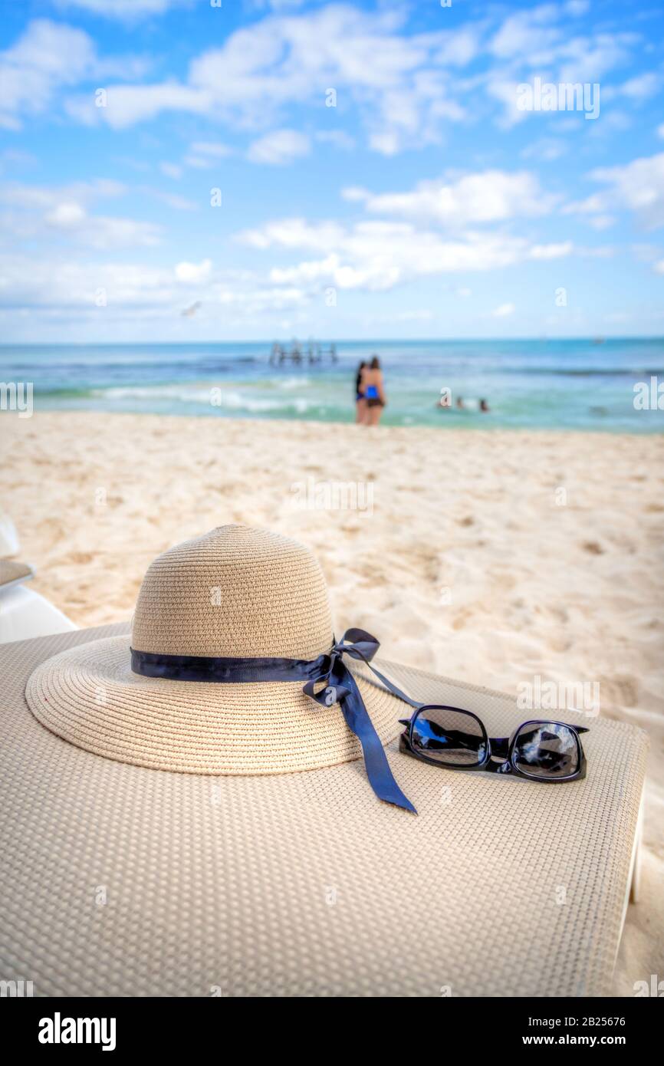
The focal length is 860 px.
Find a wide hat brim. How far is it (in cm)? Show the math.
Pixel: (195, 716)
Opposite edges: (26, 694), (390, 738)
Apparent size = √((390 − 26)² + (738 − 694)²) = 367 px
Real size ≈ 29.8 cm
Depth = focal length × real size ÷ apparent size = 860 × 29.8 ÷ 367 = 69.8 cm
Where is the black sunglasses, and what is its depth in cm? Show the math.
Pixel: (481, 751)
Opposite edges: (403, 734), (584, 759)
Apparent size = √((584 − 403)² + (759 − 734)²) = 183 px
Real size ≈ 15.7 cm
Depth = focal length × real size ÷ apparent size = 860 × 15.7 ÷ 183 = 73.8 cm
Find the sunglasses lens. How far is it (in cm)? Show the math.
Pixel: (448, 737)
Opposite edges: (414, 723), (485, 751)
Apparent size = √((485 − 414)² + (751 − 723)²) = 76 px
Real size ≈ 6.7 cm
Depth = focal length × real size ÷ apparent size = 860 × 6.7 ÷ 76 = 75.8 cm
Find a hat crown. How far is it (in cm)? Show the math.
Pixel: (234, 598)
Opposite edges: (138, 600), (327, 596)
Apparent size = √((327 − 138)² + (600 − 596)²) = 189 px
Real size ≈ 16.1 cm
Depth = focal length × real size ÷ apparent size = 860 × 16.1 ÷ 189 = 73.3 cm
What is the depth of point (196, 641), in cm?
71.8
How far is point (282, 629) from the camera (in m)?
0.726
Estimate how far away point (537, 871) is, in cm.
60.9
